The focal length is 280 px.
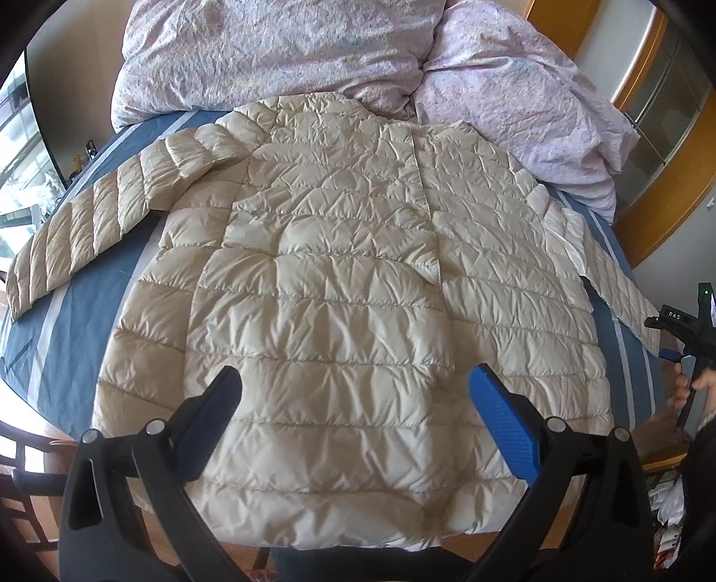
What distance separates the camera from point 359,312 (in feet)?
0.686

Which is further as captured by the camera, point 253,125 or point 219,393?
point 253,125

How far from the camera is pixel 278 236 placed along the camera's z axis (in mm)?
234

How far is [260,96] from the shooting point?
36.2 cm

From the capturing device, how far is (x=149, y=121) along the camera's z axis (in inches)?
14.00

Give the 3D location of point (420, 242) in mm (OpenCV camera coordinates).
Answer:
(60, -47, 253)

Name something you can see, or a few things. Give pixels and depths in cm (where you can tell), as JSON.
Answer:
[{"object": "lilac duvet", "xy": [278, 49]}, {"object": "cream puffer coat", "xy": [340, 291], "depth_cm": 21.5}]

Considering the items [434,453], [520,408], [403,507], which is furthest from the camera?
[434,453]

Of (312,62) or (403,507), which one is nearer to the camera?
(403,507)

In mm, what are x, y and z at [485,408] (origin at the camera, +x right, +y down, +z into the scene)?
(50, 45, 93)

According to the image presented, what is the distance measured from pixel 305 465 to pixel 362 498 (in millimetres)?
42

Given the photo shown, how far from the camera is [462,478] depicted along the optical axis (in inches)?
6.40

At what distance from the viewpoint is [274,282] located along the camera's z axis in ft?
0.687

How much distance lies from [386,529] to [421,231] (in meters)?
0.257

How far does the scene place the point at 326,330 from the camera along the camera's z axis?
198 mm

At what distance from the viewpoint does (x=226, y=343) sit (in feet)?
0.599

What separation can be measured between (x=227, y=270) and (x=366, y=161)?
21.8 cm

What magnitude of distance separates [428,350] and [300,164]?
0.245 m
